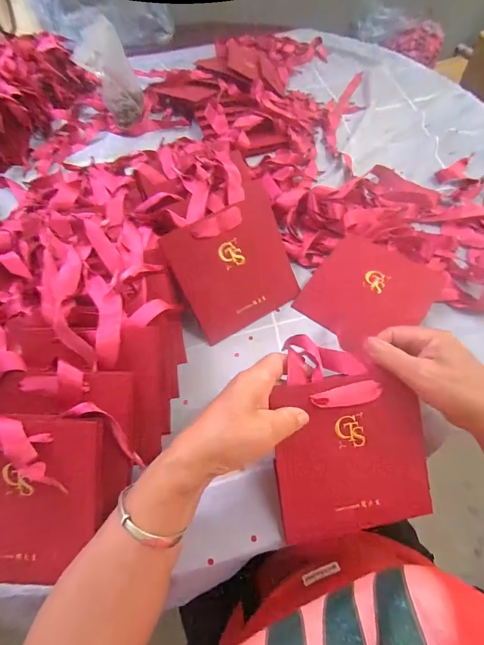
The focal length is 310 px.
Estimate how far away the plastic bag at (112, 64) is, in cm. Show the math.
Edges: (85, 28), (139, 118)
True span ≈ 21.1 cm
Span in the image = sqrt((139 - 85)^2 + (118 - 28)^2) = 105 px
Depth = focal length * true span / span in the image = 310 * 21.1 / 105 = 62.3 cm
